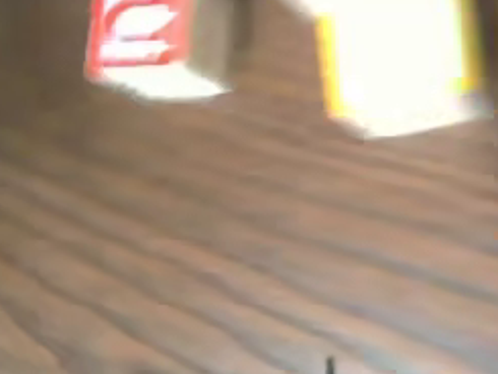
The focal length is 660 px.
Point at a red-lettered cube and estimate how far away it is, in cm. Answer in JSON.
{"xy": [161, 5], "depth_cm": 18.2}
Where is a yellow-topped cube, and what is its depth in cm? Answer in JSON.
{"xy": [401, 35], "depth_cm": 15.4}
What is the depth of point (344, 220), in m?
0.188
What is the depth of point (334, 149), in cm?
19.1
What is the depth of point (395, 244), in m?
0.181
